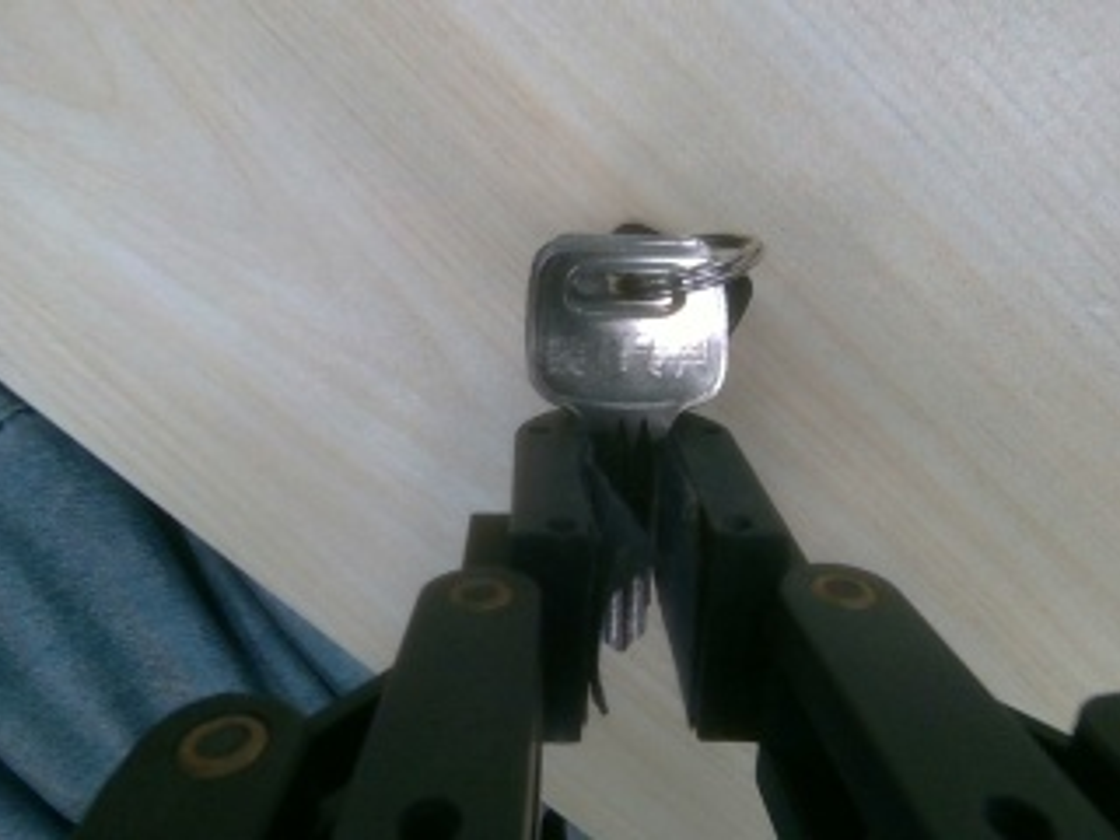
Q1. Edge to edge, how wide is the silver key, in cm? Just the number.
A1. 1.9

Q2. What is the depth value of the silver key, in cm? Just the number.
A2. 7.5

